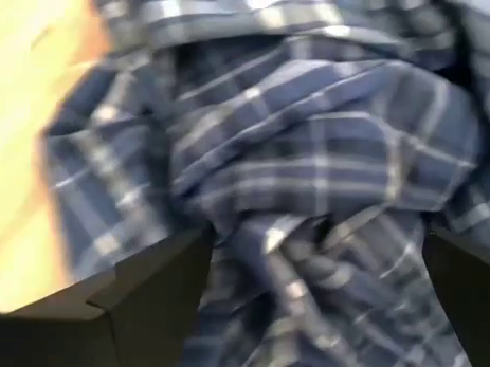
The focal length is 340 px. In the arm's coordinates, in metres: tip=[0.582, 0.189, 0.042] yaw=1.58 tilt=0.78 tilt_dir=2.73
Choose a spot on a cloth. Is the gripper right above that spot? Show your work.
Cloth: pixel (269, 120)
Spot straight below the gripper: (314, 249)
Offset right in the picture ≈ -0.022 m
Offset up in the picture ≈ 0.033 m
Picture right, in the arm's axes = (cos(yaw), sin(yaw)) = (cos(1.58), sin(1.58)) = (-0.009, 1.000)
Picture up, in the arm's axes = (-sin(yaw), cos(yaw)) = (-1.000, -0.009)
Move = offset right · picture right + offset up · picture up = -0.022 · (-0.009, 1.000) + 0.033 · (-1.000, -0.009) = (-0.033, -0.022) m
New position = tip + move = (0.582, 0.189) + (-0.033, -0.022) = (0.549, 0.167) m
Length of the move = √((-0.033)² + (-0.022)²) = 0.040 m
Lined up (within 0.02 m)? 0.040 ≥ 0.02, so no
